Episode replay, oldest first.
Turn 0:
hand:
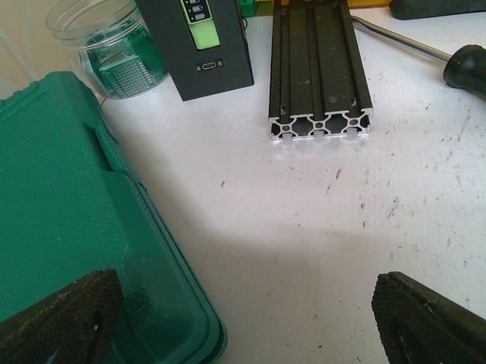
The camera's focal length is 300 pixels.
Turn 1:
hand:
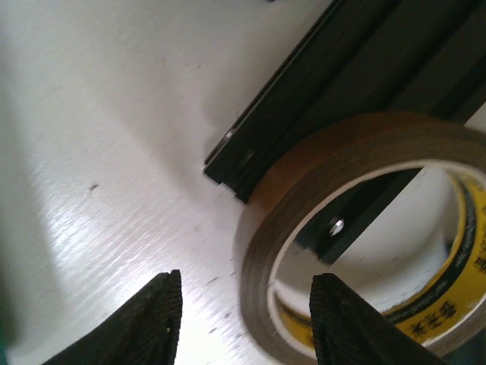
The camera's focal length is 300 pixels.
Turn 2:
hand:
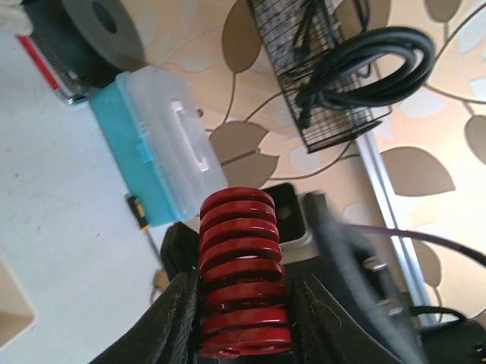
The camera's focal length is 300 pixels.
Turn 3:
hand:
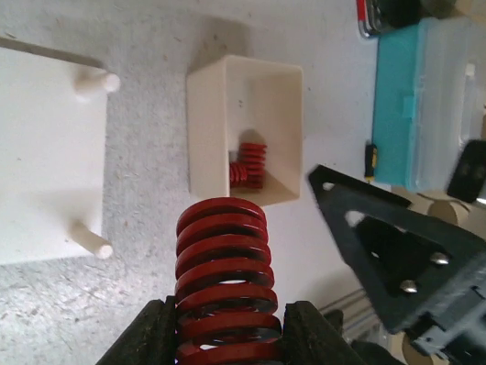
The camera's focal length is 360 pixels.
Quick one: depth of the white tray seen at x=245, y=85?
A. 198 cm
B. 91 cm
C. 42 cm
C

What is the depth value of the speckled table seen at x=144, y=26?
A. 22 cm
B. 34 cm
B

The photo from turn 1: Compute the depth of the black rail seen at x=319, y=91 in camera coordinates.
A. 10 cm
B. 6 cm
A

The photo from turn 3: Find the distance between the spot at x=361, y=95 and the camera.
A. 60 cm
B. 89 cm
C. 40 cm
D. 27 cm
A

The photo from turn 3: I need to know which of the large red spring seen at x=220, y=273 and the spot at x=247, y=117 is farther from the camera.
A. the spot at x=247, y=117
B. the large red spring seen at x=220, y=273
A

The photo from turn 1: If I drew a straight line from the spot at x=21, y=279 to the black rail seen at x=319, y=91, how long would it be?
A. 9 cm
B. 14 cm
B

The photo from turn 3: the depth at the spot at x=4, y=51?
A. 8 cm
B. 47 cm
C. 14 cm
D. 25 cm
D

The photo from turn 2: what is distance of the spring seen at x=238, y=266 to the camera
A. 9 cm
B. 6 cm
A

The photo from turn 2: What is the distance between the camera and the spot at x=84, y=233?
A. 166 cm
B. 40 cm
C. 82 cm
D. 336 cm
B

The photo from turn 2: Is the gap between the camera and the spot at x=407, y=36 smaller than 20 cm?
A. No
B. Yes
A

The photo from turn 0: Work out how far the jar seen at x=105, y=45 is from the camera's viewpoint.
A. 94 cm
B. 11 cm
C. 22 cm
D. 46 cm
C

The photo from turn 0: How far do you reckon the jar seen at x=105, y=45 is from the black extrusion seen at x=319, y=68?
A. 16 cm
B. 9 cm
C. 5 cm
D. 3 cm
A

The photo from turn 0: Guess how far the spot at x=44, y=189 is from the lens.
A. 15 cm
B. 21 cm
A

